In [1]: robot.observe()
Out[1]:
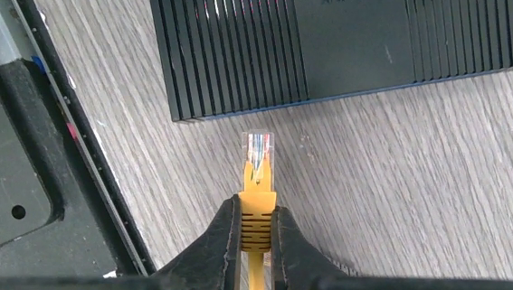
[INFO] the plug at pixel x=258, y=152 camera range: 14 cm
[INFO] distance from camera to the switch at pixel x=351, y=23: 14 cm
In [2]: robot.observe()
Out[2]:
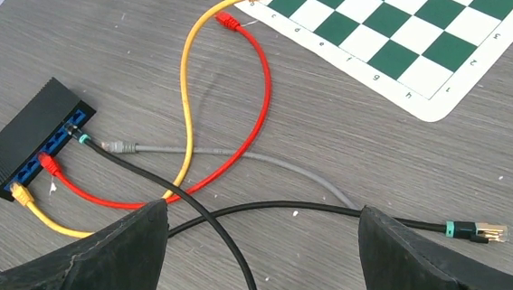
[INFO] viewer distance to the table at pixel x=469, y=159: 33 cm
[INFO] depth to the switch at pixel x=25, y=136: 45 cm
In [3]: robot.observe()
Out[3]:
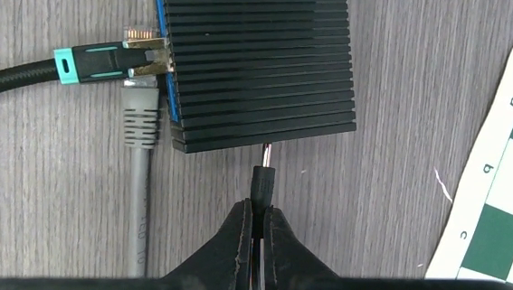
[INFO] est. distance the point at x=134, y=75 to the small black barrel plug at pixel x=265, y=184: 6 cm
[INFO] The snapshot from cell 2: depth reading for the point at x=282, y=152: 38 cm
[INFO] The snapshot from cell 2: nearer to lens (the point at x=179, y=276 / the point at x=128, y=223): the point at x=128, y=223
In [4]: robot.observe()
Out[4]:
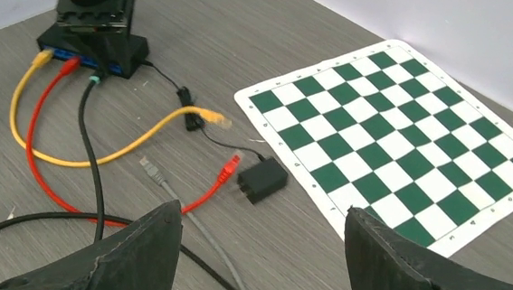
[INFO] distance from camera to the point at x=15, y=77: 55 cm
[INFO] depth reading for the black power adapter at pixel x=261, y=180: 45 cm
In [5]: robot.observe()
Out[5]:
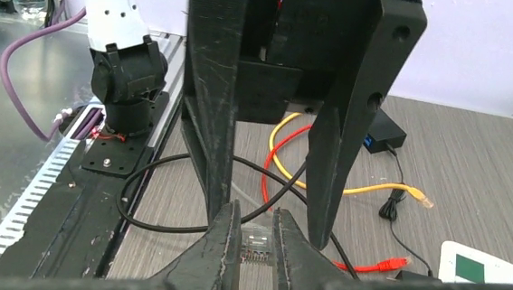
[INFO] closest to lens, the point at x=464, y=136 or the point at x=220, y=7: the point at x=220, y=7
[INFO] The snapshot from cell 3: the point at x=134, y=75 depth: 13 cm
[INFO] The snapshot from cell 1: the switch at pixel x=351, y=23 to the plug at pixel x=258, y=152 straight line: 6 cm
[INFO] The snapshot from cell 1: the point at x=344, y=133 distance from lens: 17 cm
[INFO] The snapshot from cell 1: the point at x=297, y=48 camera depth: 14 cm
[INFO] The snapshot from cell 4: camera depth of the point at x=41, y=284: 7 cm
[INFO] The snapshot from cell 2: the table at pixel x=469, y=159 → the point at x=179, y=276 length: 28 cm
